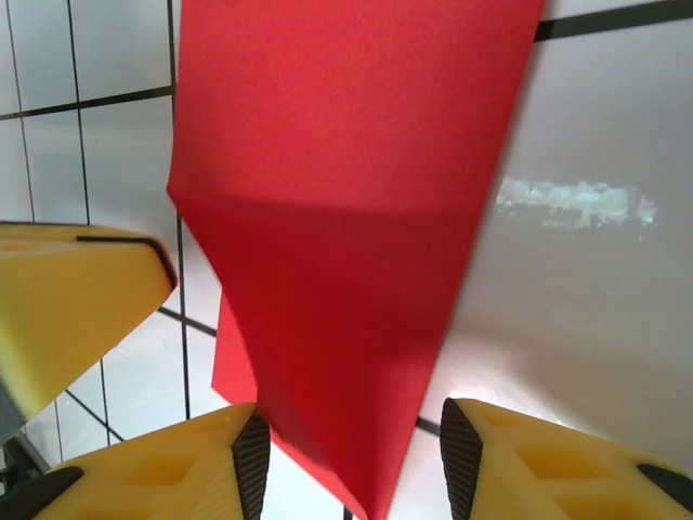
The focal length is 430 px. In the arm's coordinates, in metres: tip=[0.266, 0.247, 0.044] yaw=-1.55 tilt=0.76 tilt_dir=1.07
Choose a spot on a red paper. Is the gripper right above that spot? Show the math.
Red paper: pixel (340, 125)
Spot straight below the gripper: (429, 377)
Error right in the image ≈ -0.026 m
Error up in the image ≈ 0.071 m
Image right, in the arm's axes = (cos(yaw), sin(yaw)) = (cos(-1.55), sin(-1.55)) = (0.021, -1.000)
Image up, in the arm's axes = (-sin(yaw), cos(yaw)) = (1.000, 0.021)
Move = error right · image right + error up · image up = -0.026 · (0.021, -1.000) + 0.071 · (1.000, 0.021) = (0.070, 0.027) m
New position = tip + move = (0.266, 0.247) + (0.070, 0.027) = (0.336, 0.274) m
Distance to move = √(0.070² + 0.027²) = 0.075 m
Lined up (within 0.02 m)? 0.075 ≥ 0.02, so no
